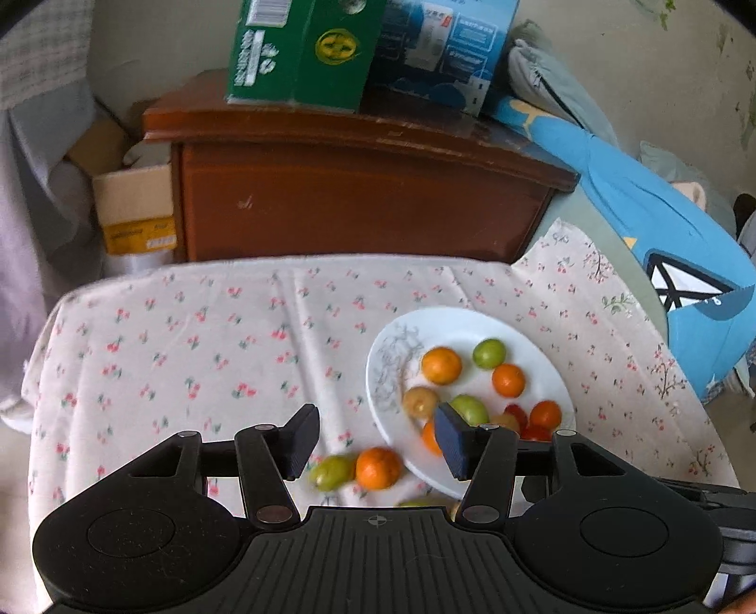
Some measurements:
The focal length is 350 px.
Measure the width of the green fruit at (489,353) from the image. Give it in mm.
About 32 millimetres.
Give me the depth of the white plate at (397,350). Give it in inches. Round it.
About 12 inches.
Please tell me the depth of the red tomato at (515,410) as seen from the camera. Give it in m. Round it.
About 0.28 metres.
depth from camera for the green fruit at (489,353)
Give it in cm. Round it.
About 31 centimetres.
